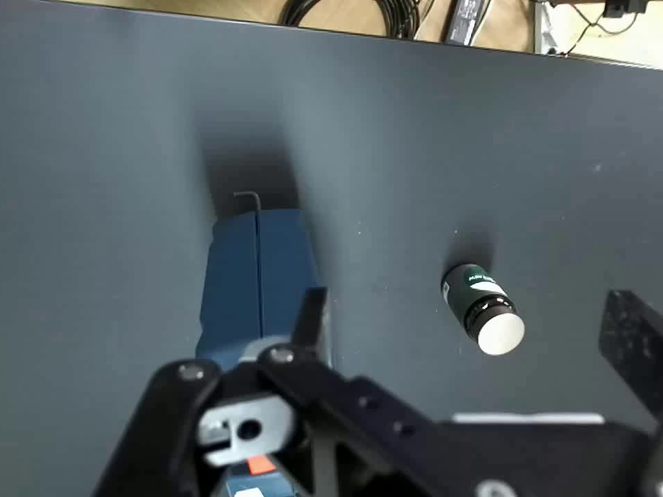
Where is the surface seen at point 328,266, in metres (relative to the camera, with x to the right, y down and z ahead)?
(-0.003, 0.022, 0.615)

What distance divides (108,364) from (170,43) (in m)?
0.379

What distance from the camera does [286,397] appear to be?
104 mm

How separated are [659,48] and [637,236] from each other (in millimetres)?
1078

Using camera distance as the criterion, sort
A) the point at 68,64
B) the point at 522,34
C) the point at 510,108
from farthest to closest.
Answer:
the point at 522,34 > the point at 510,108 > the point at 68,64

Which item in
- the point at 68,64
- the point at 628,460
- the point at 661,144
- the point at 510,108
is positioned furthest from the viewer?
the point at 661,144

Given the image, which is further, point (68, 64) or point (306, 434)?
point (68, 64)

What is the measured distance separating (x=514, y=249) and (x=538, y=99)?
191 mm

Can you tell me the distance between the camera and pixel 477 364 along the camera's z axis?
720 millimetres

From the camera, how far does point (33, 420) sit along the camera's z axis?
65.2 centimetres

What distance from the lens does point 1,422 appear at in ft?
2.121

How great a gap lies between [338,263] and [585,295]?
1.193ft

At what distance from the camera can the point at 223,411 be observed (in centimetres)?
10.9

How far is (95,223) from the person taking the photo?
0.554 meters

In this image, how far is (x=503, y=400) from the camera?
0.762m

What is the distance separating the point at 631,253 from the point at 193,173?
579 millimetres

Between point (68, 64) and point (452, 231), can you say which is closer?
point (68, 64)

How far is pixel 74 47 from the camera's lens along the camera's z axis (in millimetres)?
480

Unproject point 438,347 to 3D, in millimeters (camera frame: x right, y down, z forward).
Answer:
(149, 139, 696)

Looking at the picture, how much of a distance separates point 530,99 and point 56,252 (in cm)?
54.1

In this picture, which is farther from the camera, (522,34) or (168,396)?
(522,34)

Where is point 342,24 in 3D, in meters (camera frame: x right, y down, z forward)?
(0.030, -0.550, 1.248)

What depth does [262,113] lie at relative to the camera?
0.526m
